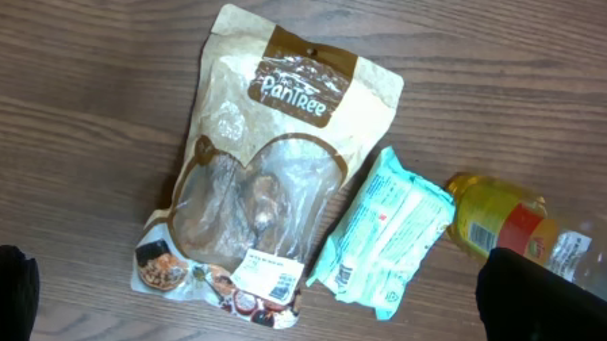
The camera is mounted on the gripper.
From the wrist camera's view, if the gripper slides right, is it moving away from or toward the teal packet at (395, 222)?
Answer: toward
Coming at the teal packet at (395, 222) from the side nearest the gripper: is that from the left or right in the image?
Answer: left
